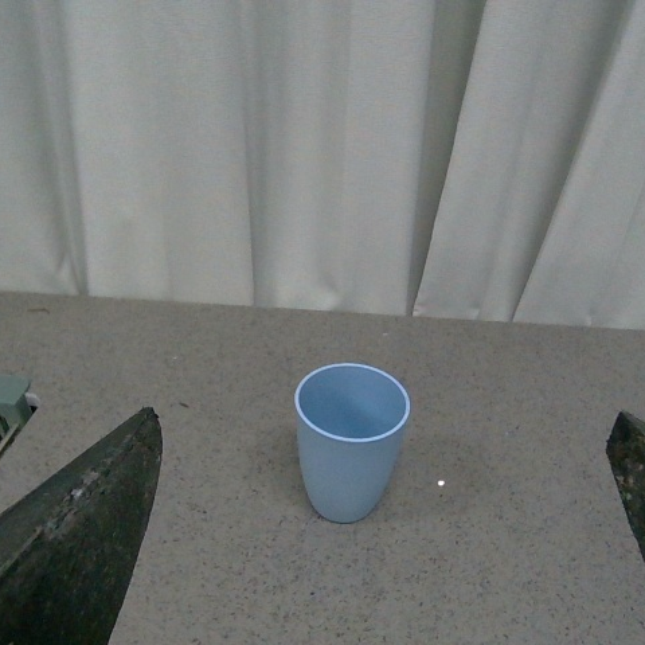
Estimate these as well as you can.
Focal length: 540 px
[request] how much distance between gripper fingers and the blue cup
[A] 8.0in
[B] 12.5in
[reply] B
